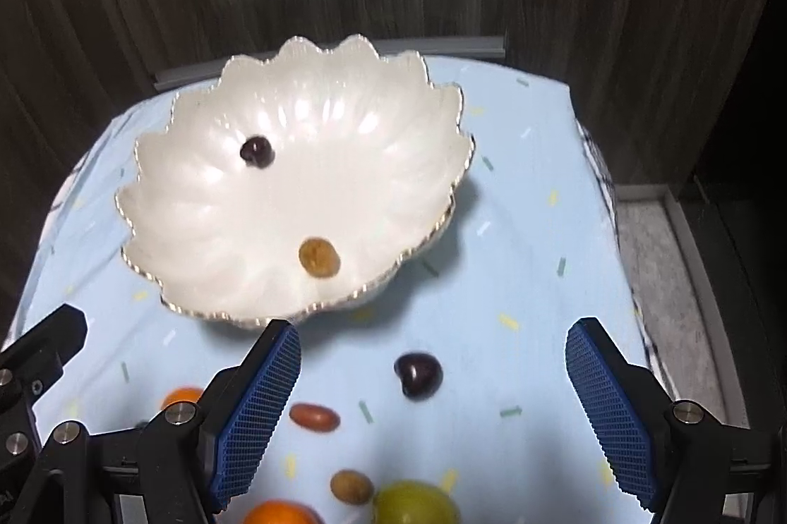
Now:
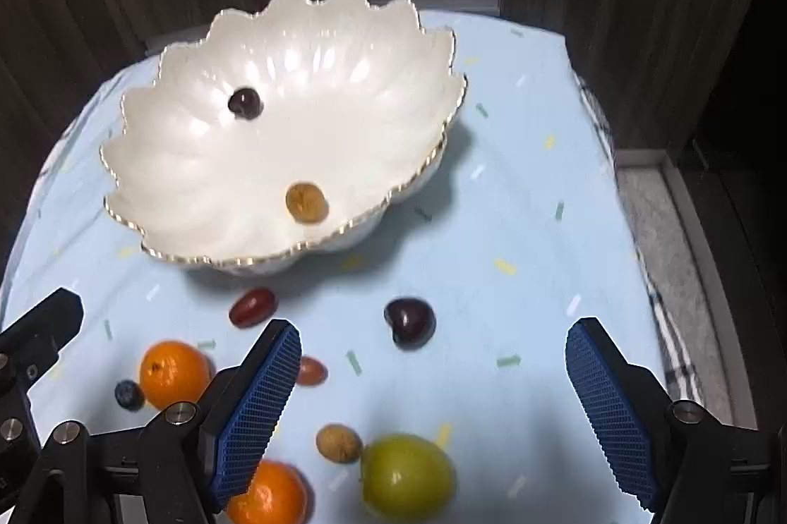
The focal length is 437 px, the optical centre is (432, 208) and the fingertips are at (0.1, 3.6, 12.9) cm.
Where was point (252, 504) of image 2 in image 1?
out of view
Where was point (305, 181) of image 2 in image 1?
[318, 237]
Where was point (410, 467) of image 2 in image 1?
[418, 510]
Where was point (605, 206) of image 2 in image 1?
[605, 262]
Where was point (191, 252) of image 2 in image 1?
[209, 307]
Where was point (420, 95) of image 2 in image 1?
[428, 151]
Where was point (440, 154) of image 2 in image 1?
[448, 218]
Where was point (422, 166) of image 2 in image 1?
[432, 230]
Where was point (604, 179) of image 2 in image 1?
[605, 235]
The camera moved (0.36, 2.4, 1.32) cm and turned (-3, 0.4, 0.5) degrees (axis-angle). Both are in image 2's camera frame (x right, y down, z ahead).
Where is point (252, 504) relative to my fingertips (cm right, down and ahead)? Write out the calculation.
Match in image 1: out of view, so can't triangulate
Depth by eye ≈ 16.6 cm
Right of the camera ≈ -9.0 cm
Down from the camera ≈ 14.7 cm
From the fingertips = (right, down, depth) − fingertips = (-9.0, 14.7, 16.6) − (0.1, 3.6, 12.9) = (-9.1, 11.1, 3.7) cm
Would closing now pinch that exact spot? no
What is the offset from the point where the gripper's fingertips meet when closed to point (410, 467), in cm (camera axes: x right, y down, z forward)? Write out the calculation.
Match in image 1: (418, 510)
Lens distortion: too large to triangulate
Depth by eye ≈ 17.3 cm
Right of the camera ≈ -1.0 cm
Down from the camera ≈ 11.8 cm
From the fingertips = (right, down, depth) − fingertips = (-1.0, 11.8, 17.3) − (0.1, 3.6, 12.9) = (-1.1, 8.2, 4.4) cm
Would closing now pinch that exact spot? no
